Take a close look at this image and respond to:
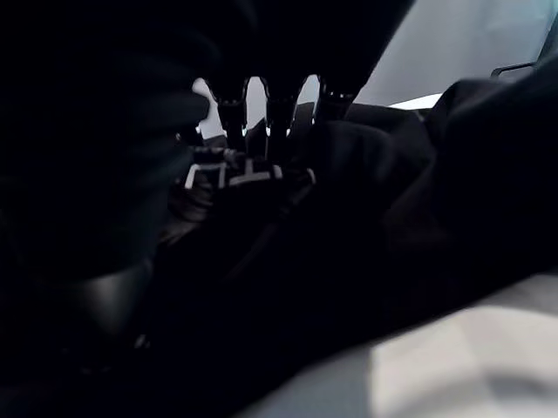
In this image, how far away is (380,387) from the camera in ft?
0.25

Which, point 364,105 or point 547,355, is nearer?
point 547,355

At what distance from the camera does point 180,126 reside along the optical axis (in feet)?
0.22

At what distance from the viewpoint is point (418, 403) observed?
2.74 inches

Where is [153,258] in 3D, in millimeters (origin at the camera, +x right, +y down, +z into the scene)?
(-36, 10, 84)

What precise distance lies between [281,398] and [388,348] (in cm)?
3.8

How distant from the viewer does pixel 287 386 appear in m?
0.09

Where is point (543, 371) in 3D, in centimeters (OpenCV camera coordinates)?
(7.3, 3.9, 7.0)

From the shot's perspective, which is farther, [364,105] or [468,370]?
[364,105]

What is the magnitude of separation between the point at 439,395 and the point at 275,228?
0.07 meters

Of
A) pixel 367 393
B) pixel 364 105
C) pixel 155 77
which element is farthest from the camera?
pixel 364 105

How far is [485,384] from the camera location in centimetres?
9.0

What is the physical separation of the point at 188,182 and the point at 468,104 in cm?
10.3

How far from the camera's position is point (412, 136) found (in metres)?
0.13

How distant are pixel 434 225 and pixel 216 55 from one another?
84mm

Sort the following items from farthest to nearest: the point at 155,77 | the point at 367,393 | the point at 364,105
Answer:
1. the point at 364,105
2. the point at 367,393
3. the point at 155,77

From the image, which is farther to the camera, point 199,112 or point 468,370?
point 468,370

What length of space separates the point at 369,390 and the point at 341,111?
0.11 m

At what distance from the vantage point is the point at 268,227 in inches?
4.14

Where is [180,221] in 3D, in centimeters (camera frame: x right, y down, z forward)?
(-3.4, -0.2, 10.0)

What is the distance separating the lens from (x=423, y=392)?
7.5 cm

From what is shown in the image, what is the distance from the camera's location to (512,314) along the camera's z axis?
0.09 m
